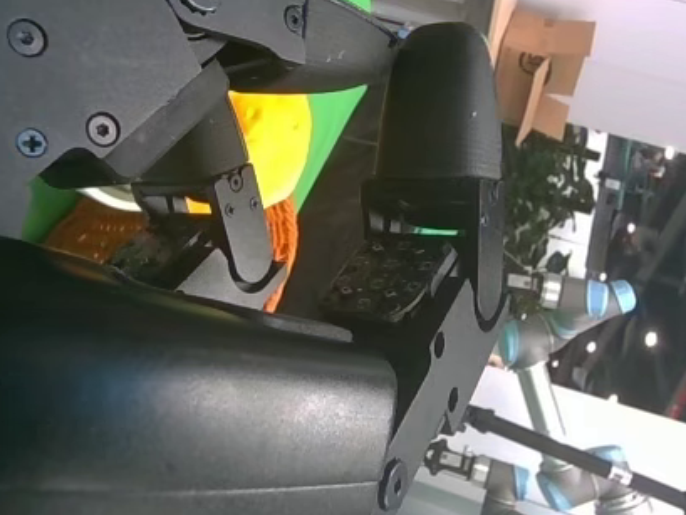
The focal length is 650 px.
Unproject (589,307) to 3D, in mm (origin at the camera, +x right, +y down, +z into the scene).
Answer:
(497, 102, 1283)

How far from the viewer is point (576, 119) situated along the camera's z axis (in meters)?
2.688

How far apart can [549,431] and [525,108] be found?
1175 mm

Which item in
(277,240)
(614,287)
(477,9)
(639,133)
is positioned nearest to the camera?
(277,240)

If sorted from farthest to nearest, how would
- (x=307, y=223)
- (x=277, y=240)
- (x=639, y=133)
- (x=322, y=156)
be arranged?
1. (x=639, y=133)
2. (x=307, y=223)
3. (x=322, y=156)
4. (x=277, y=240)

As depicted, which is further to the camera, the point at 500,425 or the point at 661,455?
the point at 661,455

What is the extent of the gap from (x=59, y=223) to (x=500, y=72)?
6.990ft

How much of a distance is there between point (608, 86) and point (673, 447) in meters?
1.419

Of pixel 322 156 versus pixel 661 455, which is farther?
pixel 661 455

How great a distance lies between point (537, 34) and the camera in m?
2.226

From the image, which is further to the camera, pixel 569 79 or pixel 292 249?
pixel 569 79

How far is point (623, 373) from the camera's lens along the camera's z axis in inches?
202.46

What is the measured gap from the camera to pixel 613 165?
5.152 metres

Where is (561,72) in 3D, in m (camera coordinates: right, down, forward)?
(0.800, -0.678, 2.292)

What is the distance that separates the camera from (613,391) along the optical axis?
514.4 cm

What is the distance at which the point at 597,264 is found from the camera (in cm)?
520.5

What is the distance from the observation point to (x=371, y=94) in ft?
4.162

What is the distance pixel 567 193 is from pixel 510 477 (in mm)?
3223

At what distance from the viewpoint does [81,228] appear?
365 mm

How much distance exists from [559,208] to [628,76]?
6.233 ft

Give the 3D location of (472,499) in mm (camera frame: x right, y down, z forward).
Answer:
(301, 558, 1525)

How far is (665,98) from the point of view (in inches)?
97.32

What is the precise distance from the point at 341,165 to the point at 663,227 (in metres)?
4.738
